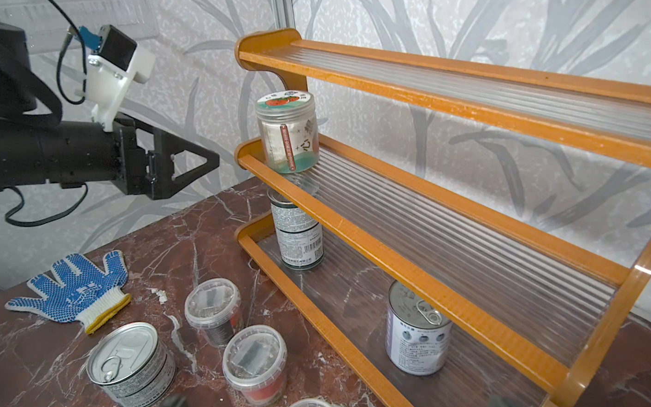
Depth estimate for the spot at (23,250), please.
[A] 62 centimeters [B] 16 centimeters [C] 31 centimeters
Answer: [A] 62 centimeters
Tell me which of the spot at (303,72) and the spot at (607,198) sits nearer to the lens.
[A] the spot at (607,198) [B] the spot at (303,72)
Answer: [B] the spot at (303,72)
How far off is the spot at (442,389) from whoever took this picture?
[A] 15 centimeters [B] 34 centimeters
Answer: [B] 34 centimeters
camera-to-spot at (58,284) minus camera-to-spot at (19,368)?
[A] 6 centimeters [B] 25 centimeters [C] 12 centimeters [D] 3 centimeters
Answer: [C] 12 centimeters
